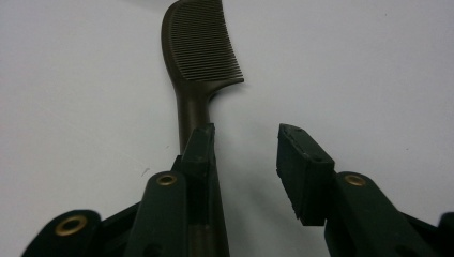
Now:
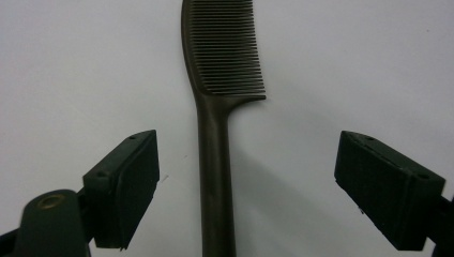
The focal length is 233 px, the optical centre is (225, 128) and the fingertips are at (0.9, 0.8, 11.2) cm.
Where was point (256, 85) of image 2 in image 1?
[233, 70]
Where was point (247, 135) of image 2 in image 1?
[229, 117]
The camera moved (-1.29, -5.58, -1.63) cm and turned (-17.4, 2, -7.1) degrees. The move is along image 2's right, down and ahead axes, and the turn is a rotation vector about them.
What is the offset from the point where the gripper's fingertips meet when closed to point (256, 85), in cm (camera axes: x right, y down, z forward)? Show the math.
Match in image 1: (233, 70)
Lens distortion: small
Without the rotation = (233, 70) rotated by (17.4, -2, 7.1) degrees = (238, -13)
Parallax in y = -13 − 85 = -98 px
Pixels from centre = -13 − 128 = -141 px
Depth = (focal length × move down − pixels from centre × move ahead) ÷ parallax = (233 × (-5.58) − (-141) × (-1.63)) ÷ (-98) = (-1300.14 − 229.83) ÷ (-98) = -1529.97 ÷ (-98) = 15.6 cm
Right of the camera = (x − centre x) × depth ÷ focal length = (256 − 225) × 15.6 ÷ 233 = 2.1 cm
Down from the camera = (y − centre y) × depth ÷ focal length = (85 − 128) × 15.6 ÷ 233 = -2.9 cm
From the fingertips = (right, down, depth) − fingertips = (2.1, -2.9, 15.6) − (0.9, 0.8, 11.2) = (1.2, -3.7, 4.4) cm
Between the fingers? no
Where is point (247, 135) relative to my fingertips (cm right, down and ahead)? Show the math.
Match in image 1: (229, 117)
Lens distortion: small
Without the rotation = (229, 117) rotated by (17.4, -2, 7.1) degrees = (227, 43)
Parallax in y = 43 − 135 = -92 px
Pixels from centre = 43 − 128 = -85 px
Depth = (focal length × move down − pixels from centre × move ahead) ÷ parallax = (233 × (-5.58) − (-85) × (-1.63)) ÷ (-92) = (-1300.14 − 138.55) ÷ (-92) = -1438.69 ÷ (-92) = 15.6 cm
Right of the camera = (x − centre x) × depth ÷ focal length = (247 − 225) × 15.6 ÷ 233 = 1.5 cm
Down from the camera = (y − centre y) × depth ÷ focal length = (135 − 128) × 15.6 ÷ 233 = 0.5 cm
From the fingertips = (right, down, depth) − fingertips = (1.5, 0.5, 15.6) − (0.9, 0.8, 11.2) = (0.6, -0.3, 4.4) cm
Between the fingers? no
